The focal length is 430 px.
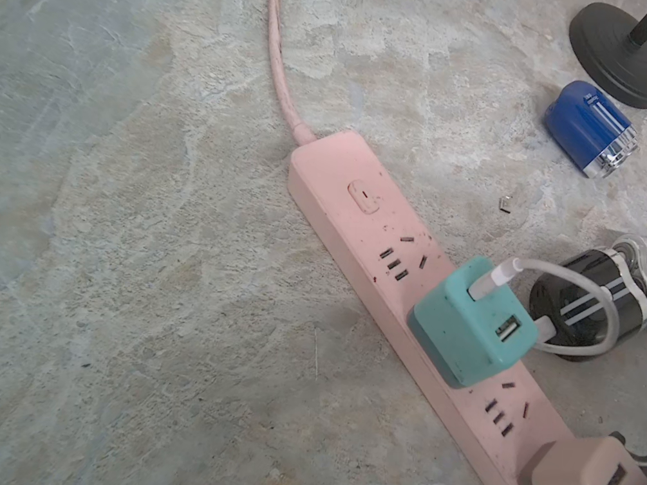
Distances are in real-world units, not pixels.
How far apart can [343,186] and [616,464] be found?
0.176 metres

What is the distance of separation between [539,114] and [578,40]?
0.112 m

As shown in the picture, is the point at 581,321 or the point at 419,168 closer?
the point at 581,321

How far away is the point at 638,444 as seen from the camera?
208 mm

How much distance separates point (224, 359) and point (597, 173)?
0.917 ft

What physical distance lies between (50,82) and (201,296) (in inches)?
5.08

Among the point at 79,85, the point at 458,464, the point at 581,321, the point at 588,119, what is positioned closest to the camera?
the point at 458,464

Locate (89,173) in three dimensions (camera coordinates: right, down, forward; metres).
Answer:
(-0.105, -0.030, 0.235)

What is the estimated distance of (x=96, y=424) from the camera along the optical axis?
0.189 meters

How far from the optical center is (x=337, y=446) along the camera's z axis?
19.5 cm

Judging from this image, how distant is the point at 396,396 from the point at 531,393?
7.0cm

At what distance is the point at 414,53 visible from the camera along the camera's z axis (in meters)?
0.322

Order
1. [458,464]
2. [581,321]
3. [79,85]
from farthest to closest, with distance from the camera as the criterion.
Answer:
[79,85] → [581,321] → [458,464]

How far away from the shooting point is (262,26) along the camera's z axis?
30.1 centimetres

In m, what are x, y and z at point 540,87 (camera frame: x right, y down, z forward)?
(0.183, -0.123, 0.339)

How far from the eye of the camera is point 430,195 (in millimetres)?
268

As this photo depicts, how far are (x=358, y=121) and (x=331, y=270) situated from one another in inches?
3.98

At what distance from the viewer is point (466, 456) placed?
0.644 feet

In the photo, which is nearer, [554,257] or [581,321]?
[581,321]

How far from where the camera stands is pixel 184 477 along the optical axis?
0.183m

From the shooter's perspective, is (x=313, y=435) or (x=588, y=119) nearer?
(x=313, y=435)

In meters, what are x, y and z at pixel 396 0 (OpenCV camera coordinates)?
(0.060, -0.179, 0.343)

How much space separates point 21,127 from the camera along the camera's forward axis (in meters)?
0.239
